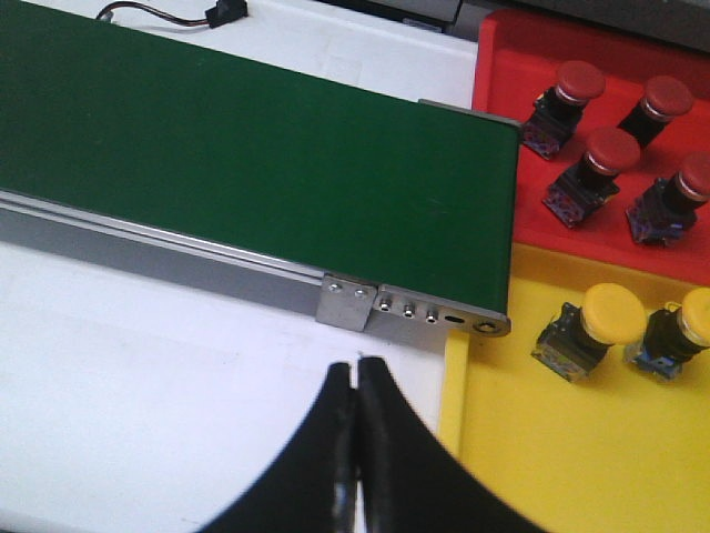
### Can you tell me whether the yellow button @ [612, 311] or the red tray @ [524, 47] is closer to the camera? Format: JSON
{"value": "yellow button"}

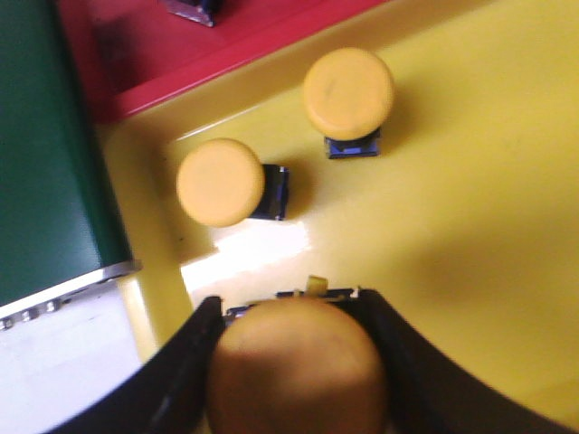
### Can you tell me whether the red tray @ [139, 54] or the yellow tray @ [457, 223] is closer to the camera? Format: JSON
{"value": "yellow tray"}

